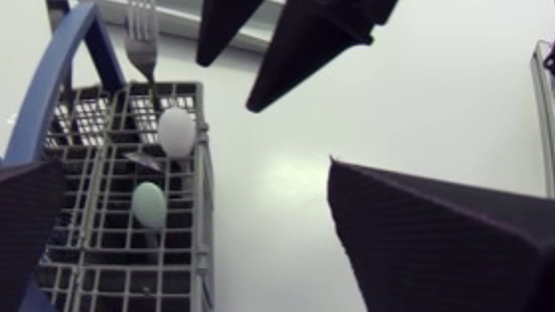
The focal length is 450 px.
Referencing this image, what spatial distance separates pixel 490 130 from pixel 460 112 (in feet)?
0.14

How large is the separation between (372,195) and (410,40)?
1.755 feet

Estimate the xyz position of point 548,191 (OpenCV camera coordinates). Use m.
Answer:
(0.287, 0.053, 0.418)

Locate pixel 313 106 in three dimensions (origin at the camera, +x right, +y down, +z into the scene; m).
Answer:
(0.041, -0.055, 0.507)

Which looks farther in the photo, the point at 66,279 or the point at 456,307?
the point at 66,279

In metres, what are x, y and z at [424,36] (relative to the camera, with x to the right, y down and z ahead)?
(0.207, -0.154, 0.584)

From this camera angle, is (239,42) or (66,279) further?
(239,42)

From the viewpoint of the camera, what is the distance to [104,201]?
0.28 m

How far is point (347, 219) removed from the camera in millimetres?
106

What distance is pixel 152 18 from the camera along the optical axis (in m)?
0.30

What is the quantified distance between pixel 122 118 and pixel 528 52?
1.778 feet

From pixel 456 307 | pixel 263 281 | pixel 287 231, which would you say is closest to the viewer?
pixel 456 307

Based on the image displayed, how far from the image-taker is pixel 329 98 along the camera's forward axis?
514 mm

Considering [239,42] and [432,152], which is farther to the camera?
[239,42]

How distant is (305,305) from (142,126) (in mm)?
200

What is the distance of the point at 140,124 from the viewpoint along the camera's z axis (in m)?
0.34

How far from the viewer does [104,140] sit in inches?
12.40

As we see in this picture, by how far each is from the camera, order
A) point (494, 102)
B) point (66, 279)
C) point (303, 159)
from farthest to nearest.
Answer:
point (494, 102) > point (303, 159) > point (66, 279)

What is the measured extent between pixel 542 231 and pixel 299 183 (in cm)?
39.1

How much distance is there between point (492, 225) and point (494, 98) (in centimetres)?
51.5

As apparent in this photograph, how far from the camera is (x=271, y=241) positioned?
0.40m

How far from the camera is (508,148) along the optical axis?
462 mm

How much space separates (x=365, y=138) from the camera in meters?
0.48
